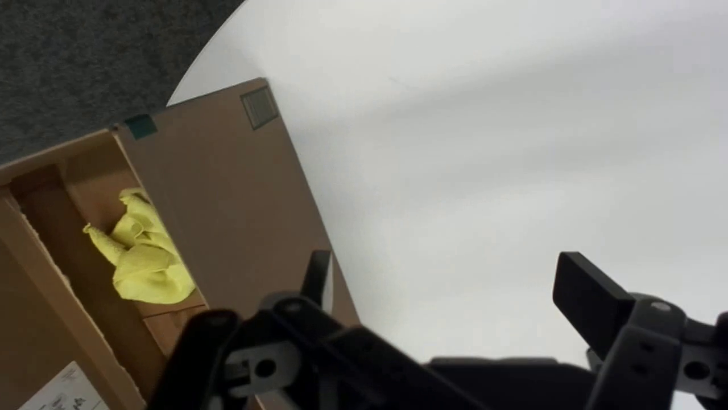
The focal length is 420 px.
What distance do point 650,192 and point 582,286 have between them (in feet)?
1.444

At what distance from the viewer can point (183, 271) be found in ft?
1.970

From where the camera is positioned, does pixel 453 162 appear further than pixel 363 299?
No

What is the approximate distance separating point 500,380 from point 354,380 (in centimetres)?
3.2

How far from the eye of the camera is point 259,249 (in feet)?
1.369

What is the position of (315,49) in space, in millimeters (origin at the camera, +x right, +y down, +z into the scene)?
(-59, -185, 489)

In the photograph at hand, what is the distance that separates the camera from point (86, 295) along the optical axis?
0.587 metres

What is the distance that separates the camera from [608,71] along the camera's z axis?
44.8 centimetres

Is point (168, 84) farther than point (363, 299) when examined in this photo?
Yes

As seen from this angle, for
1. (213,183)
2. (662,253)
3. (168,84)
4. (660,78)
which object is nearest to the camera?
(213,183)

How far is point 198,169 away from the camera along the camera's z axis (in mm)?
350

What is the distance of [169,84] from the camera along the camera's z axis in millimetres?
1237

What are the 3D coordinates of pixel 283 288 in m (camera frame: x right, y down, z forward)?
(-0.088, 0.086, 0.444)

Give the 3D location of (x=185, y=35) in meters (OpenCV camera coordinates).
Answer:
(-0.502, -0.478, 1.162)

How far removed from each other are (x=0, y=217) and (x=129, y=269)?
0.152 m

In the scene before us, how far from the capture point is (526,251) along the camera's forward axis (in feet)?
1.804

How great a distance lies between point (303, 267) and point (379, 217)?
12.8cm

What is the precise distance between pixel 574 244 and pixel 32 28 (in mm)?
1511

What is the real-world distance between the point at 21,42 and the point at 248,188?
4.238 ft

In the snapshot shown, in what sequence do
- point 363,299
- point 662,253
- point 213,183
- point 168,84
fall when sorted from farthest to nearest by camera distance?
point 168,84 > point 363,299 > point 662,253 > point 213,183

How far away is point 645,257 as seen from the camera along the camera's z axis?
52.5 cm

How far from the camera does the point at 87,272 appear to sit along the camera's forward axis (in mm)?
596

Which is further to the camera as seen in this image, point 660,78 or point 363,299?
point 363,299
